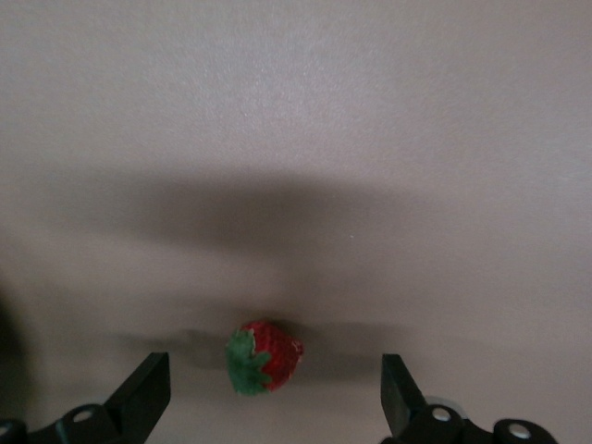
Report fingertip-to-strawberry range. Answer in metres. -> 0.014
